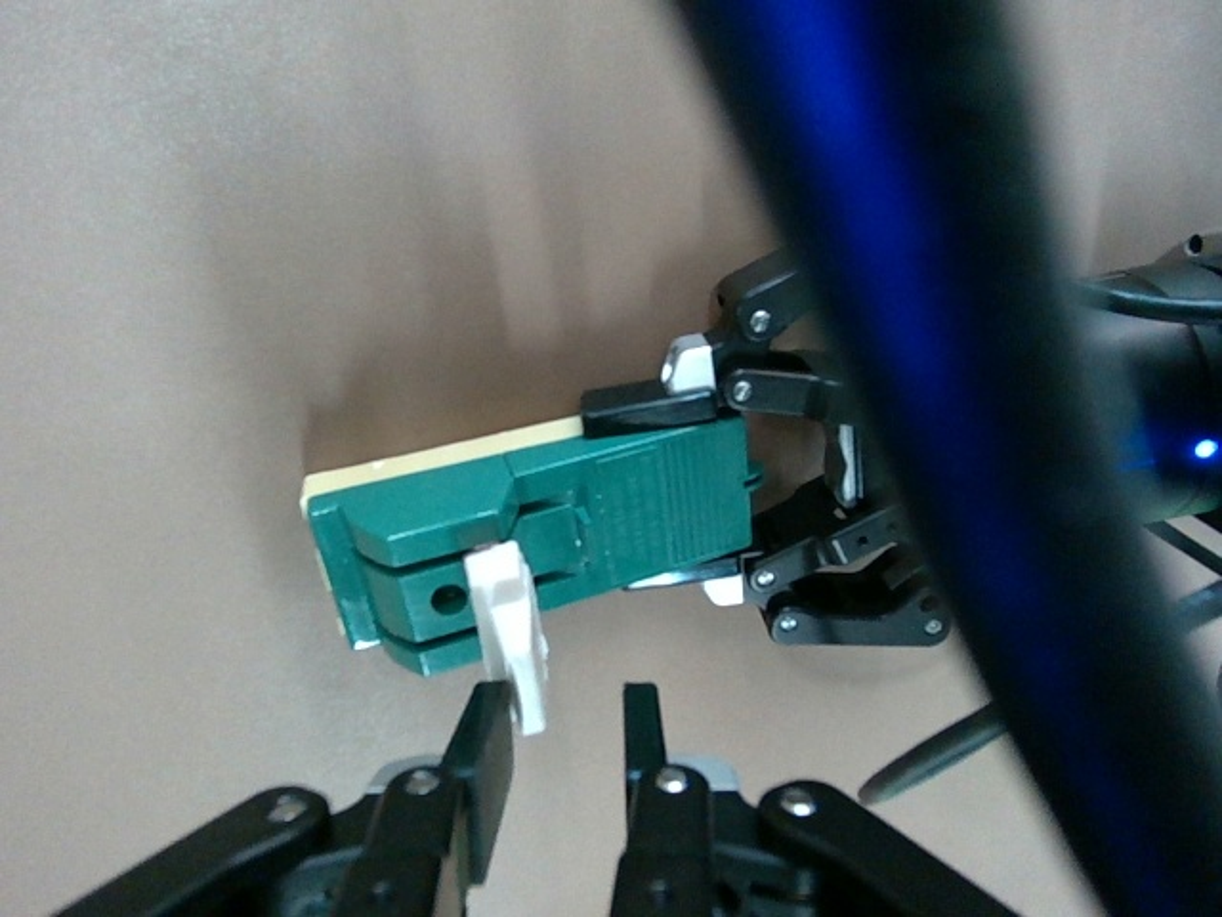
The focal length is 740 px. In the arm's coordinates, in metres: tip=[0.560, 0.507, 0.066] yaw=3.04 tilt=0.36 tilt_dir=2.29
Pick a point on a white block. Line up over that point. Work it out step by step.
White block: at (510, 640)
Where the gripper would land: (562, 717)
Error right in the picture ≈ -0.010 m
Error up in the picture ≈ 0.018 m
Picture right, in the arm's axes = (cos(yaw), sin(yaw)) = (cos(3.04), sin(3.04)) = (-0.995, 0.101)
Picture up, in the arm's axes = (-sin(yaw), cos(yaw)) = (-0.101, -0.995)
Move = error right × picture right + error up × picture up = -0.010 × (-0.995, 0.101) + 0.018 × (-0.101, -0.995) = (0.008, -0.019) m
Target = tip + move = (0.560, 0.507) + (0.008, -0.019) = (0.568, 0.488) m
Distance to move = √(0.008² + (-0.019)²) = 0.021 m
Already lined up (within 0.02 m)? 0.021 ≥ 0.02, so no
